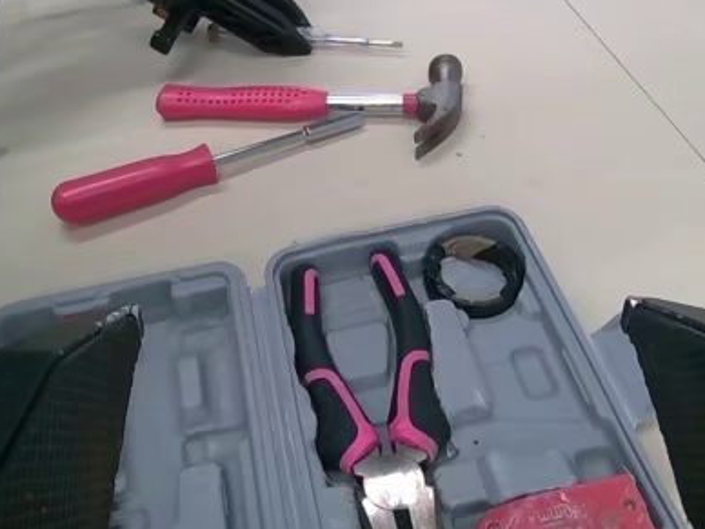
**From where this photo was taken, how far away is the spot at (117, 17)? (Unit: m) Roughly is fine. Answer in a sentence.**
The spot at (117, 17) sits about 0.51 m away.

**Compute the depth of the spot at (498, 486) in camera coordinates. (Unit: m) Roughly is fine. Tell me briefly.**
0.25 m or so.

**Which is farther from the spot the photo was taken from, the spot at (282, 6) or the spot at (131, 251)? Answer in a sentence.**
I'd go with the spot at (282, 6).

**I want to know how far the spot at (302, 157) is from the camera. (Unit: m) Roughly is fine. Answer in a sentence.**
The spot at (302, 157) sits about 0.40 m away.

**More than 0.8 m between the camera and the spot at (191, 228)? (Y/N)**
N

**How far into the scene is the spot at (622, 413), counting from the camera? (Unit: m) Roughly is fine. Tell me briefly.**
Depth: 0.26 m.

**Say how far the spot at (117, 17) is from the spot at (498, 486). (Unit: m) Roughly is fine. Tell me briefly.**
About 0.42 m.

